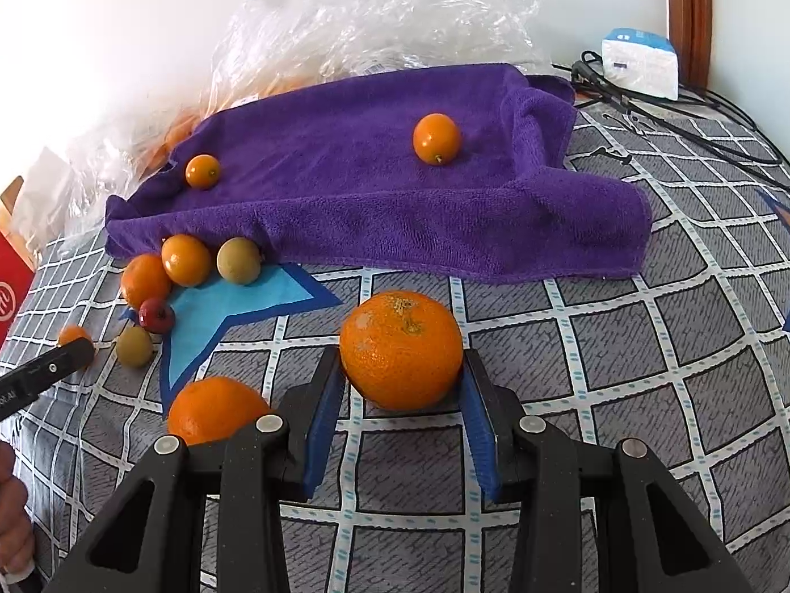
### how wide would u say the large orange located at (401, 344) is
(Unit: inches)
~1.5 inches.

### The purple towel located at (323, 178) to the large orange located at (401, 344), how far, in inches?
~6.9 inches.

### How far off is the large orange located at (401, 344) from whoever took this picture, in inches?
~3.9 inches.

